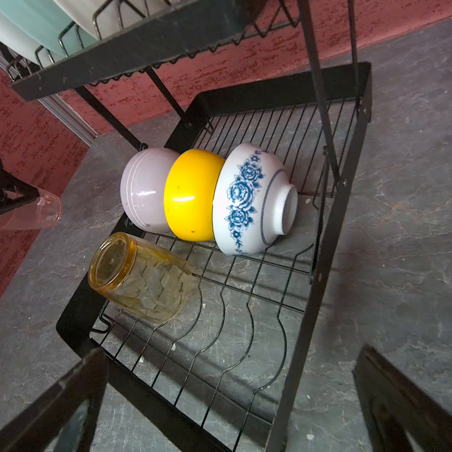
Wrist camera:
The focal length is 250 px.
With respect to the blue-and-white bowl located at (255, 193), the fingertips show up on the left side of the frame.
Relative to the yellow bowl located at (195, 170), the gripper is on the right.
